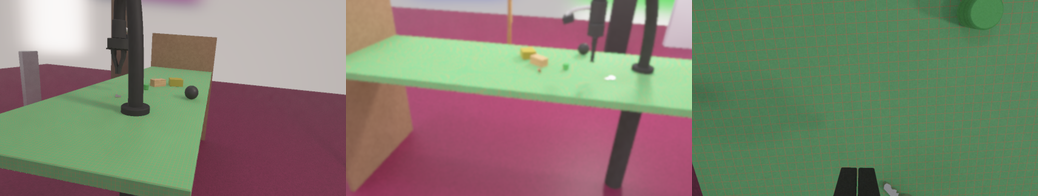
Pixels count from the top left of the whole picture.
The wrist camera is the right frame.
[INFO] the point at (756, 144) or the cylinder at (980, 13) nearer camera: the cylinder at (980, 13)
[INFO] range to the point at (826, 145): 0.237 m
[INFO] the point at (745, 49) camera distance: 0.207 m
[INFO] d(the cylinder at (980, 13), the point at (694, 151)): 0.266 m
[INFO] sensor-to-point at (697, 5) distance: 0.195 m
